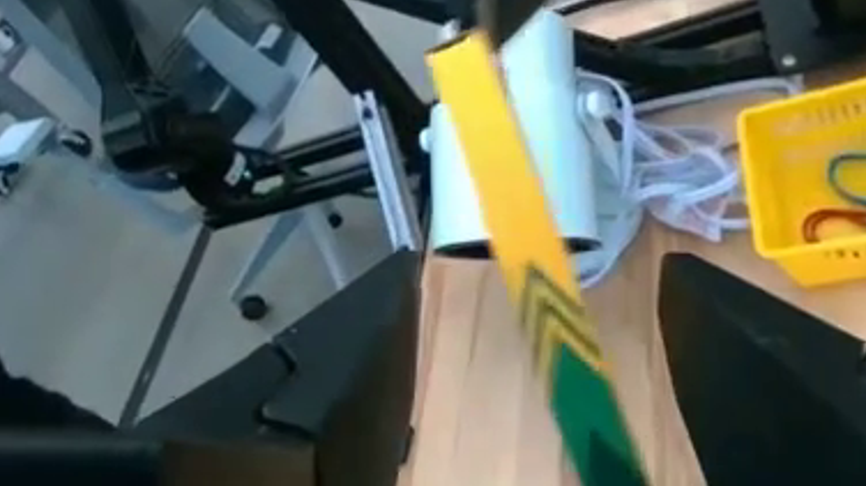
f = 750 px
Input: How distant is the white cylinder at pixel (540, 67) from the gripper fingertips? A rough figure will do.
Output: About 14 in
